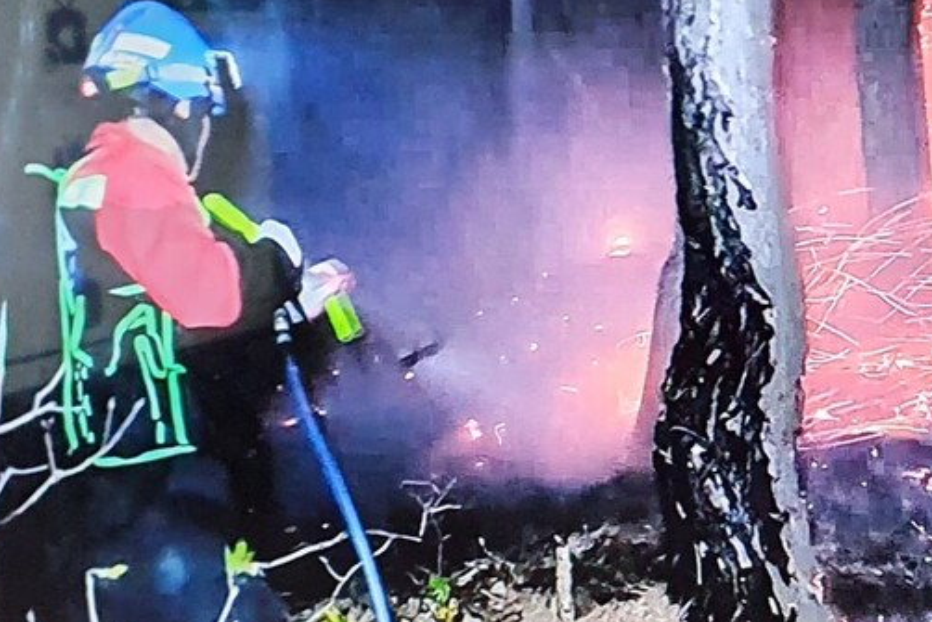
[request] Work out how far the blue helmet @ (x=158, y=60) is from the bare branch @ (x=47, y=483). (Unit: m) Roughly is fine.
[reply] Around 0.8 m.
[request] does the bare branch @ (x=47, y=483) exceed 7 m in distance from the camera
Write 1 for yes and 0 for no.
[reply] 0
[request] Where along the depth axis is the spot at pixel (x=453, y=294), counting from the camera (m)? Roughly is fine.
[reply] Around 4.2 m.
[request] How far into the scene is the blue helmet, counting from the camera (m)? Roughly is fine.
[reply] Around 4.3 m.
[request] Is the spot at pixel (x=39, y=392) at less than 10 m from the camera? Write 1 for yes and 0 for no.
[reply] 1
[request] Calculate the distance from the spot at pixel (x=453, y=294) to the spot at pixel (x=77, y=422). (Unit: m) Roughly is fine.
[reply] Around 0.8 m.
[request] How much distance separates the camera from the spot at pixel (x=270, y=257) (m)? Roughly is fine.
[reply] Around 4.3 m.
